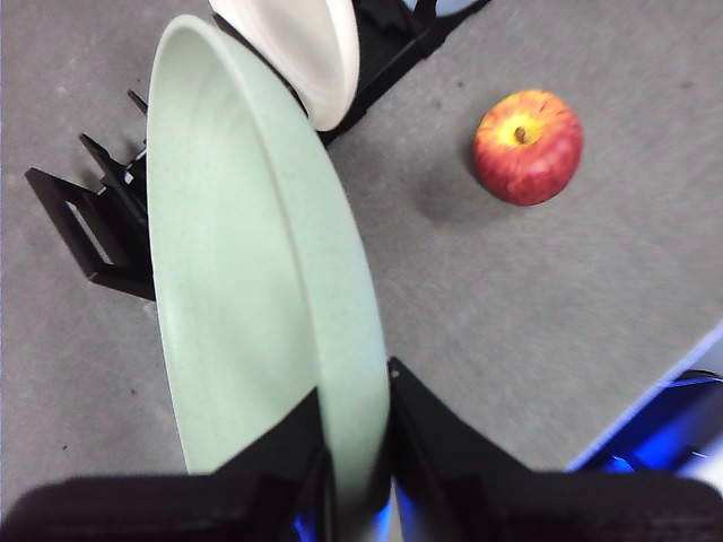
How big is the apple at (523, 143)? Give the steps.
Physical span ≈ 7.5 cm
Opposite edges: (490, 110), (565, 185)
Apparent span = √((565 - 490)² + (185 - 110)²) = 106 px
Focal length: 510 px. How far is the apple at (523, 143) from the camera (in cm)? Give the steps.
Depth = focal length × physical span / apparent span = 510 × 7.5 / 106 = 36.1 cm
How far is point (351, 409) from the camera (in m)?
0.094
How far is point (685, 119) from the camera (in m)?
0.382
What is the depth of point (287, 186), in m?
0.095
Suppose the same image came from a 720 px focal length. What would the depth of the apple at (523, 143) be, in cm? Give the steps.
Depth = focal length × physical span / apparent span = 720 × 7.5 / 106 = 50.9 cm
